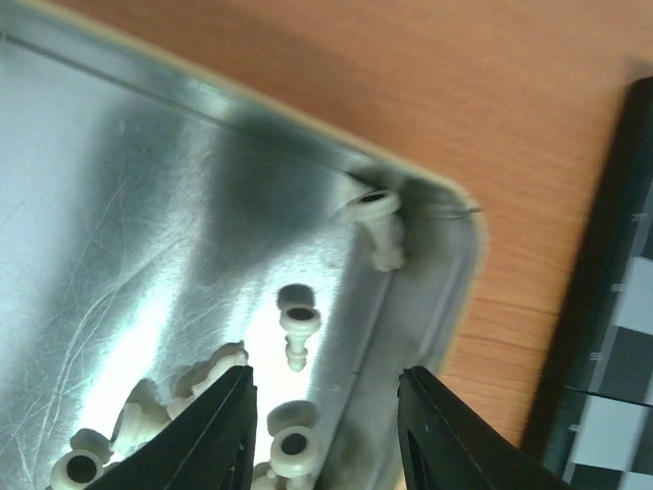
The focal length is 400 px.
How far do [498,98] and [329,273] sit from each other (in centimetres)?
10.4

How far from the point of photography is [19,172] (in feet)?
0.427

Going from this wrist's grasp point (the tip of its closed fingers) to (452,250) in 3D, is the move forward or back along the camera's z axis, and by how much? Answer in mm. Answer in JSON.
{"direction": "forward", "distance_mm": 30}

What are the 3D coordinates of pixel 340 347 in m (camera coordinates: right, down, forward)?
(0.007, 0.041, 0.161)

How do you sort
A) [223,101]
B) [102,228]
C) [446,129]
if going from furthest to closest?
[446,129] → [102,228] → [223,101]

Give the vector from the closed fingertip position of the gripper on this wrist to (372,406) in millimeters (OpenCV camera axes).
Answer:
(17, 25, 53)

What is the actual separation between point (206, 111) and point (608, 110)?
0.179 m

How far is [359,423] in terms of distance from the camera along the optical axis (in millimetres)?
155

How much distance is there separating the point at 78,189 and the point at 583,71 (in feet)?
0.701

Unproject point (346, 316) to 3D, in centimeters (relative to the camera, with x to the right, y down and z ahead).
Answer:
(0.9, 2.8, 16.0)

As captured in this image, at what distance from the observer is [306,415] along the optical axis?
0.525 feet

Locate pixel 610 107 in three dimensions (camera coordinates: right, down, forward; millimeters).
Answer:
(133, -64, 183)

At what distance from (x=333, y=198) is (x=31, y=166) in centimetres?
10.4

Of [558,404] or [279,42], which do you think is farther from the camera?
[558,404]

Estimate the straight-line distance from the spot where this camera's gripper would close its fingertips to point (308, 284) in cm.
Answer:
6.4

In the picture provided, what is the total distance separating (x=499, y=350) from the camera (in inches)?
7.15

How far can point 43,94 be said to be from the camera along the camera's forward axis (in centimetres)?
12.9

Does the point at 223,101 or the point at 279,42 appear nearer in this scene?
the point at 223,101

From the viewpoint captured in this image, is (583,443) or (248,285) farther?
(583,443)

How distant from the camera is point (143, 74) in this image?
11.4cm

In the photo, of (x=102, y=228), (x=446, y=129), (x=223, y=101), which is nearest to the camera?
(x=223, y=101)

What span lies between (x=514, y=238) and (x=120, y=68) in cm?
16.6

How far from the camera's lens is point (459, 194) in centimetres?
10.9

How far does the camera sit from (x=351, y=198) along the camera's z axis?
0.156 meters

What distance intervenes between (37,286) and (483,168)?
17.7 cm

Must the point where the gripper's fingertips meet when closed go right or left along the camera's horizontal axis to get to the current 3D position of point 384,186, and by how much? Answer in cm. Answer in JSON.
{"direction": "right", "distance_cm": 2.2}

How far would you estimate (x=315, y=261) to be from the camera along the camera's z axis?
156mm
